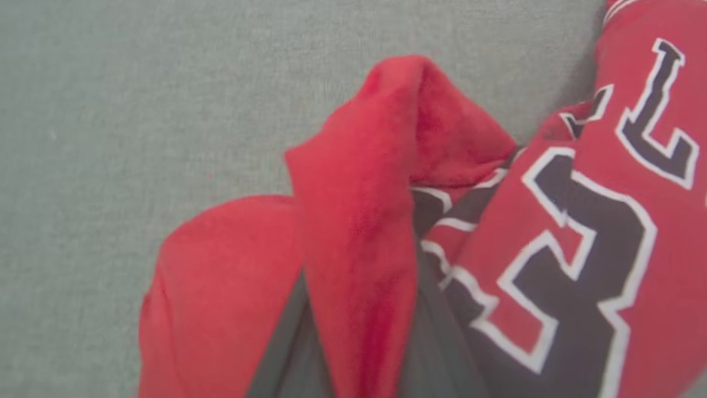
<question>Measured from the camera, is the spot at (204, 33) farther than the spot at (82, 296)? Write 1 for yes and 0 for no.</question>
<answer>1</answer>
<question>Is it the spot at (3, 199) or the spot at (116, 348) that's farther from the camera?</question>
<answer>spot at (3, 199)</answer>
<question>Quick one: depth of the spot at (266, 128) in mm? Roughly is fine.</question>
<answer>195</answer>
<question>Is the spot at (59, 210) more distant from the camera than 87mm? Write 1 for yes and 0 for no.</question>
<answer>1</answer>
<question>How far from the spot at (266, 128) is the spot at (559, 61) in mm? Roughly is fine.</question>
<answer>171</answer>
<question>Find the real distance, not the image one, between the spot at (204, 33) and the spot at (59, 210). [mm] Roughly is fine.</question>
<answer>125</answer>
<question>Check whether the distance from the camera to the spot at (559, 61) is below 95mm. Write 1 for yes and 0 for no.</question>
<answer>0</answer>
